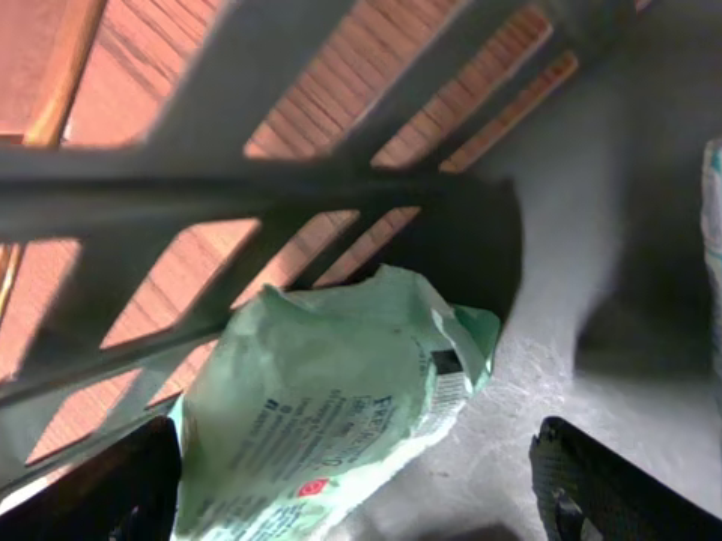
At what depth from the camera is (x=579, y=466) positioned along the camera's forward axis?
2.94 inches

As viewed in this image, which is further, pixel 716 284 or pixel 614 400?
pixel 614 400

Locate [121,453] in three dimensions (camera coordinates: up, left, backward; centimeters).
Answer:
(-2.9, 3.9, -7.7)

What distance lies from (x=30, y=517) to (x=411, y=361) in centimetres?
5.9

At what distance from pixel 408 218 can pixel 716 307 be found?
6.5cm

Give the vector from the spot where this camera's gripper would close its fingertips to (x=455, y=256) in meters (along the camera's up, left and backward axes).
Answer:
(0.037, -0.025, -0.023)

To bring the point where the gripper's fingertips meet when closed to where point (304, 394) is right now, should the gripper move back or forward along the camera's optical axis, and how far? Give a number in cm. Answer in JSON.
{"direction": "back", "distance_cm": 1.9}

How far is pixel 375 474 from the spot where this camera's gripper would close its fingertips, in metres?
0.008

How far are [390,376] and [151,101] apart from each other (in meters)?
0.16

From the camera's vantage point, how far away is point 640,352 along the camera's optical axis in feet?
0.34

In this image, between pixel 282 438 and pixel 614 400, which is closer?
pixel 282 438

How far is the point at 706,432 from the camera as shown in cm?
10.2

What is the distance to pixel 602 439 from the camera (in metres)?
0.11

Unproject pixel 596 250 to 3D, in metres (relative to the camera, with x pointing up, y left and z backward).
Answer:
(0.004, -0.049, -0.103)

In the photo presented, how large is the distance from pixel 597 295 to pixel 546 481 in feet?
0.14

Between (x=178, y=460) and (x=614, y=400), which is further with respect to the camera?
(x=614, y=400)

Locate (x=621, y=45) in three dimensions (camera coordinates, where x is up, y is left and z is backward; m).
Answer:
(0.042, -0.049, -0.092)

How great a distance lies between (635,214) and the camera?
0.323 feet

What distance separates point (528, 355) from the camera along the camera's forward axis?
116 mm

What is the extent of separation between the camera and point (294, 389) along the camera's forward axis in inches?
2.93

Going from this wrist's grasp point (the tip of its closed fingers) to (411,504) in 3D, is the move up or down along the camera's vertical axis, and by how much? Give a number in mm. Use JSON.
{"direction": "down", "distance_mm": 34}

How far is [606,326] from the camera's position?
10.6 centimetres

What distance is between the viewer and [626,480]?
6.9 cm

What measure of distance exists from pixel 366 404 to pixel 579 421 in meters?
0.06

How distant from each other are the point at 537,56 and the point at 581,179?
0.03 metres
